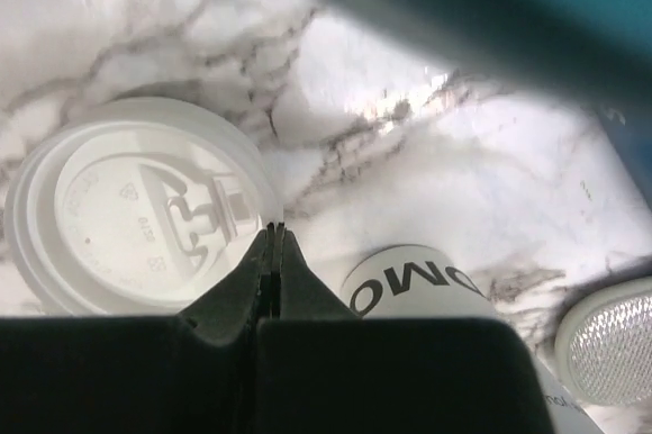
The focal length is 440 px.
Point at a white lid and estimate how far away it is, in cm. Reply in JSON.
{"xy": [143, 201], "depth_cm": 16.3}
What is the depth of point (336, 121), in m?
0.178
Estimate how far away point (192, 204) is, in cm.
16.3
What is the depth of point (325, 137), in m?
0.180
